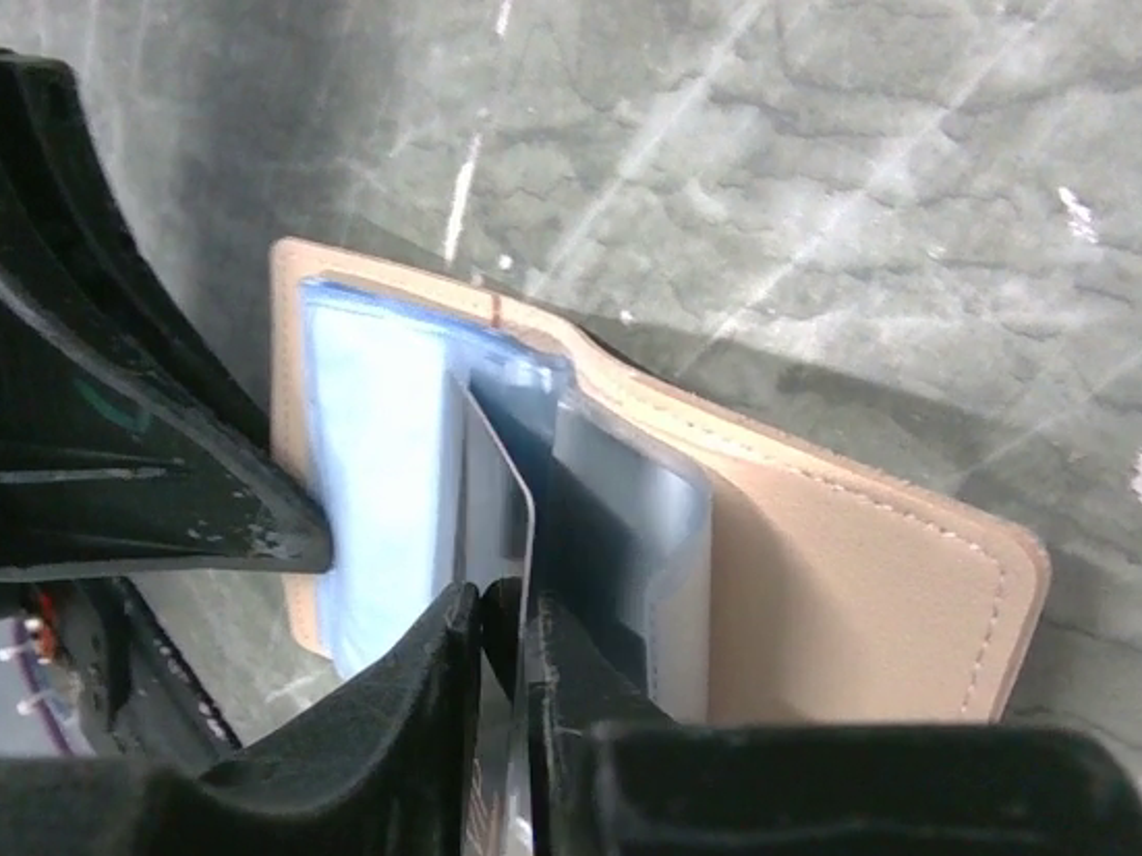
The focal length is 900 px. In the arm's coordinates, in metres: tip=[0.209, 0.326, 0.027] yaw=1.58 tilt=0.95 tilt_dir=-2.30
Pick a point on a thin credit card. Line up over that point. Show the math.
Thin credit card: pixel (496, 508)
Spot straight below the gripper: (506, 605)
Gap right in the picture ≈ -0.007 m
Gap up in the picture ≈ 0.015 m
Picture right, in the arm's axes = (cos(yaw), sin(yaw)) = (cos(1.58), sin(1.58)) = (-0.009, 1.000)
Picture up, in the arm's axes = (-sin(yaw), cos(yaw)) = (-1.000, -0.009)
Move = gap right · picture right + gap up · picture up = -0.007 · (-0.009, 1.000) + 0.015 · (-1.000, -0.009) = (-0.015, -0.007) m
New position = tip + move = (0.209, 0.326) + (-0.015, -0.007) = (0.194, 0.319) m
Length of the move = √((-0.015)² + (-0.007)²) = 0.017 m
Already lined up (within 0.02 m)? 0.017 < 0.02, so yes
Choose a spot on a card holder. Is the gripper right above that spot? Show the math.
Card holder: pixel (875, 581)
Spot straight below the gripper: (506, 605)
Gap right in the picture ≈ 0.057 m
Gap up in the picture ≈ 0.018 m
Picture right, in the arm's axes = (cos(yaw), sin(yaw)) = (cos(1.58), sin(1.58)) = (-0.009, 1.000)
Picture up, in the arm's axes = (-sin(yaw), cos(yaw)) = (-1.000, -0.009)
Move = gap right · picture right + gap up · picture up = 0.057 · (-0.009, 1.000) + 0.018 · (-1.000, -0.009) = (-0.019, 0.057) m
New position = tip + move = (0.209, 0.326) + (-0.019, 0.057) = (0.190, 0.383) m
Length of the move = √((-0.019)² + 0.057²) = 0.060 m
Lined up (within 0.02 m)? 0.060 ≥ 0.02, so no
